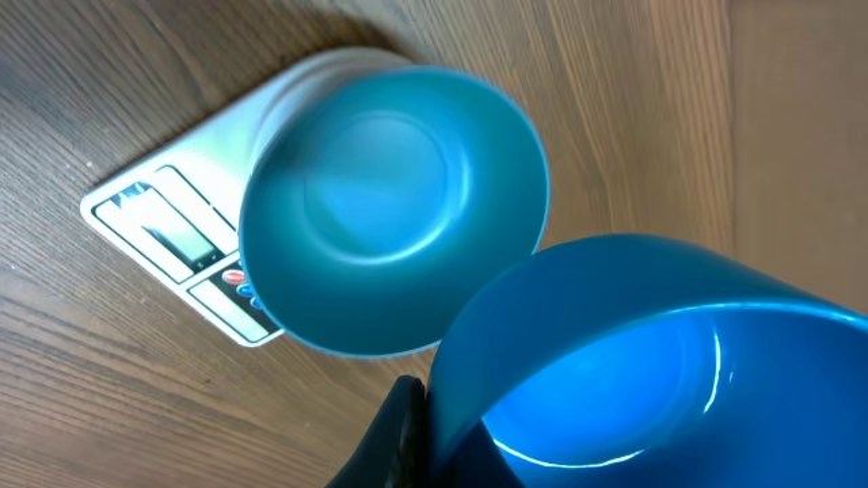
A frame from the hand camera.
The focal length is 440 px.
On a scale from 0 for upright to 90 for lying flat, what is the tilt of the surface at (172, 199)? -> Around 84 deg
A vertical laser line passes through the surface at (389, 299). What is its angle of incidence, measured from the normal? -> Around 75 deg
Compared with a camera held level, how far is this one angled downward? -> Around 52 deg
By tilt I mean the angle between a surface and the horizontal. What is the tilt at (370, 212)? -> Around 6 deg
